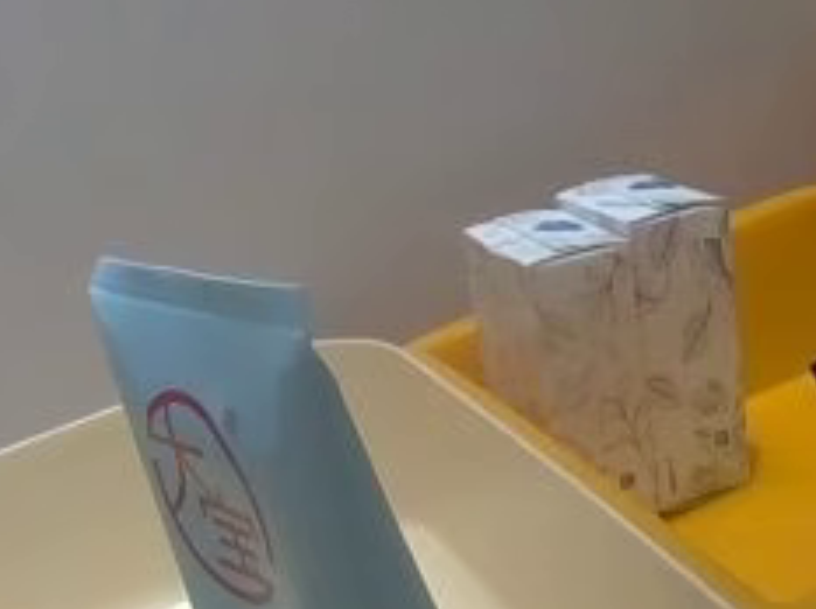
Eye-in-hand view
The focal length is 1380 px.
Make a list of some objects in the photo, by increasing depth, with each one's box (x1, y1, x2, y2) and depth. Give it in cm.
1. small patterned box: [466, 210, 644, 490], 41.2 cm
2. small patterned box: [557, 175, 749, 514], 44.6 cm

